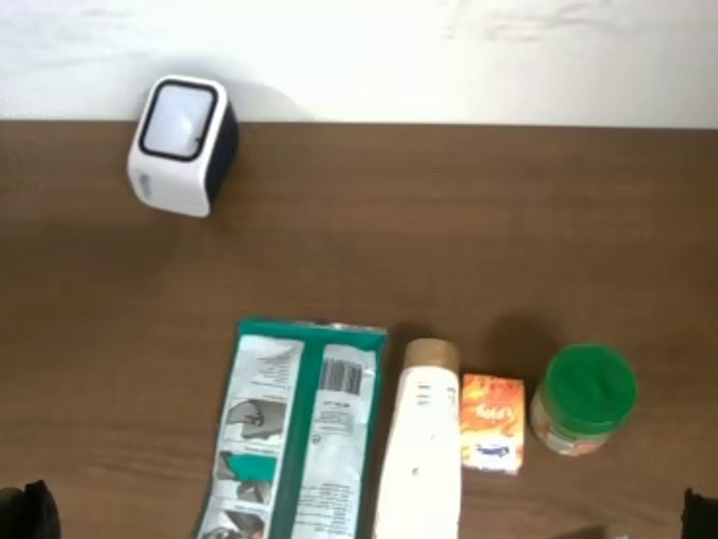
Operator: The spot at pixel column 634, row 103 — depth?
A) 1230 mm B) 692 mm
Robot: B)
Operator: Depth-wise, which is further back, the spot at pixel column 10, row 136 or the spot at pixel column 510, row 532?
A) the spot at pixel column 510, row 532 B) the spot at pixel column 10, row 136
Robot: B)
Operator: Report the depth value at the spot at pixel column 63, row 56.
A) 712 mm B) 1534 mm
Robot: A)
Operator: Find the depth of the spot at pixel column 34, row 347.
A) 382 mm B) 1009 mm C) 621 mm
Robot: C)
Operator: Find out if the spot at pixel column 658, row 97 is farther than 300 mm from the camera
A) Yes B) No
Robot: A)
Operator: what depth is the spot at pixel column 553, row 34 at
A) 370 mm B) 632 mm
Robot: B)
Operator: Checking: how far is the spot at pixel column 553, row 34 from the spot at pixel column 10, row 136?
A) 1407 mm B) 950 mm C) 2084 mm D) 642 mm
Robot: D)
